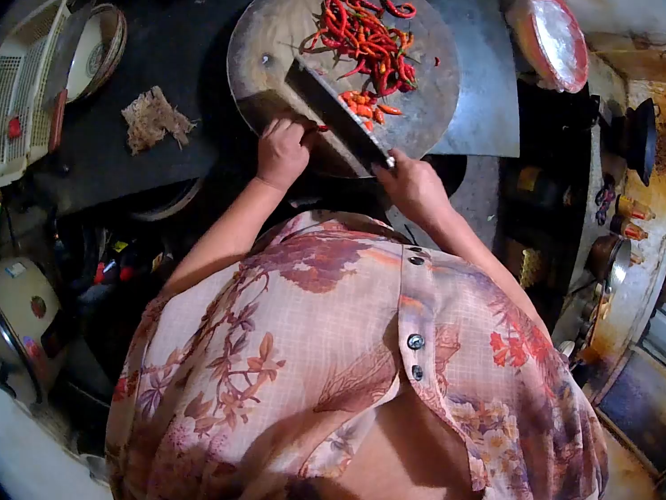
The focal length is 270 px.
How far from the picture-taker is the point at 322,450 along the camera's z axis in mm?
128

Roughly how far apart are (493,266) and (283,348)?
0.288 metres

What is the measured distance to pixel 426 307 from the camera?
18.3 cm

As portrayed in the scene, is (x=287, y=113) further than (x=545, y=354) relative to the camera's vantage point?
Yes

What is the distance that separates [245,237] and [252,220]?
25 millimetres

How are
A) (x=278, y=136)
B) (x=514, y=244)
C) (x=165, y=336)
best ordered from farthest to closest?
1. (x=514, y=244)
2. (x=278, y=136)
3. (x=165, y=336)

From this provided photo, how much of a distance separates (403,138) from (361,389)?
414 millimetres

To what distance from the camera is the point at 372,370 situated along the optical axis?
15.7 centimetres

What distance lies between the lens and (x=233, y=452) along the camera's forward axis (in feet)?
0.386

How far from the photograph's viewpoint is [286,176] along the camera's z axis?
360 millimetres

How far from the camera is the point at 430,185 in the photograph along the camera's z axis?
0.319m

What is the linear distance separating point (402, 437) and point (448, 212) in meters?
0.271

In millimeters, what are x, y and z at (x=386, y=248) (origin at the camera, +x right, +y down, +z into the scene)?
(47, -2, 240)

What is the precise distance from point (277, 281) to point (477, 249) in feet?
0.844

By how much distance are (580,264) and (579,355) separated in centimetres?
75.4

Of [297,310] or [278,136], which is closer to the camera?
[297,310]

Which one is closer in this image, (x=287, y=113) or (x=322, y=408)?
(x=322, y=408)

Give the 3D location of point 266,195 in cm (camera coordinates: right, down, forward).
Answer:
(-9.2, -7.6, 36.7)

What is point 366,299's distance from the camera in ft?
0.613

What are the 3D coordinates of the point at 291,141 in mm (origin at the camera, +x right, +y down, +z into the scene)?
(-56, -144, 341)

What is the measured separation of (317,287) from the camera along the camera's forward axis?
7.39 inches

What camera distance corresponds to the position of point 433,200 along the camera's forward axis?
1.047 ft

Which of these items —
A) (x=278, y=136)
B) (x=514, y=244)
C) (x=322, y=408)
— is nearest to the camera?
(x=322, y=408)
